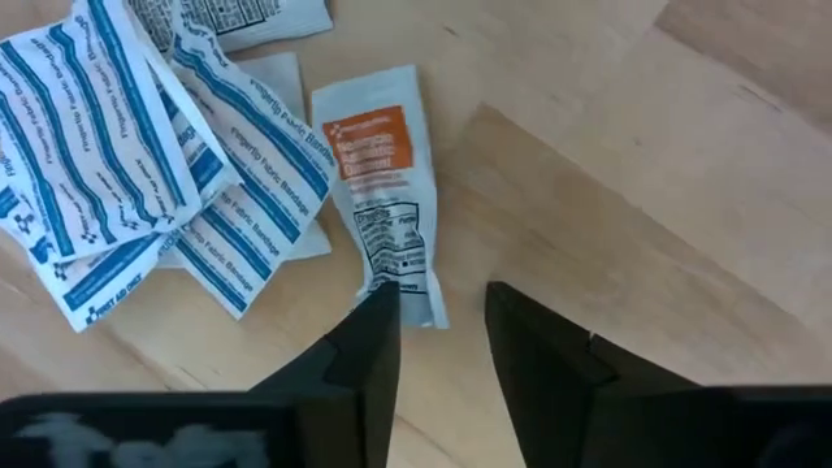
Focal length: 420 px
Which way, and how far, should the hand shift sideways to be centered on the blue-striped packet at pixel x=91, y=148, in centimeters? Left: 9.8cm.
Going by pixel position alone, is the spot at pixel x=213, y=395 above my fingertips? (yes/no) No.
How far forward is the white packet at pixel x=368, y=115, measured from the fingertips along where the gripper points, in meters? ~0.009m.
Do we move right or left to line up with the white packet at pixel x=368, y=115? Left.
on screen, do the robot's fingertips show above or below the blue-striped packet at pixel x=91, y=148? Below.
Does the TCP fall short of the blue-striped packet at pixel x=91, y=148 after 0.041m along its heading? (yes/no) No.
